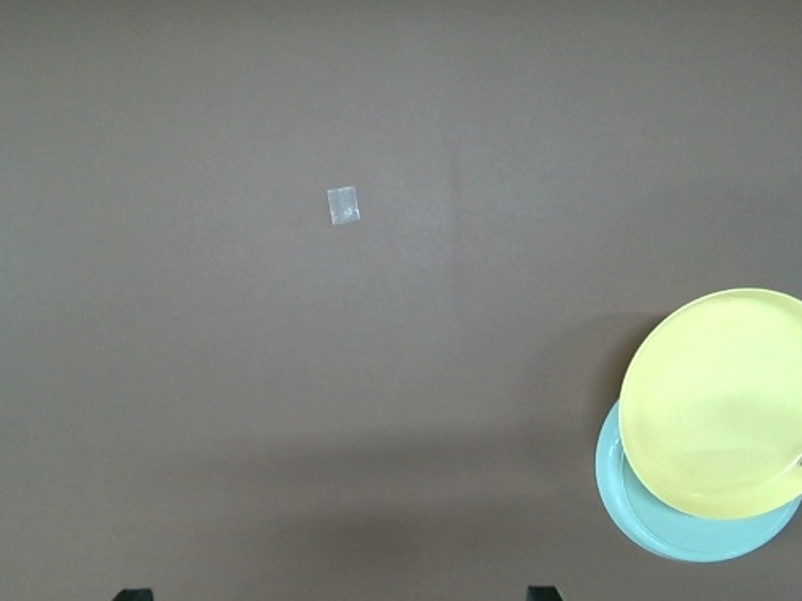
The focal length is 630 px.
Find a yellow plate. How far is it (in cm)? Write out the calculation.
Pixel: (741, 380)
Edges: (737, 289), (737, 517)
Apparent size = 517 − 289 = 228 px
Real size ≈ 18.3 cm
Distance from the camera = focal length × real size / apparent size = 630 × 18.3 / 228 = 50.6 cm
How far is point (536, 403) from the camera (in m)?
0.542
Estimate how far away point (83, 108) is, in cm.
53.3
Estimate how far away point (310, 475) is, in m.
0.557
